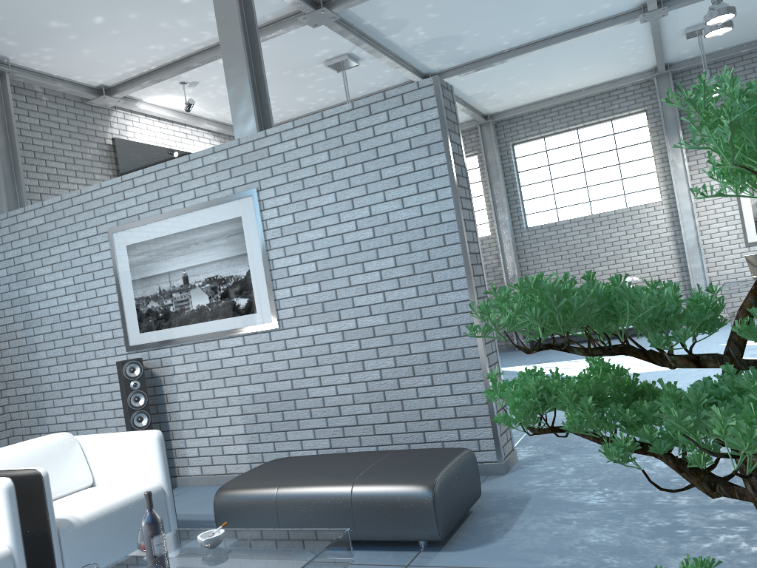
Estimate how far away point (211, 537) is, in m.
2.605
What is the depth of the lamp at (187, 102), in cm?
751.0
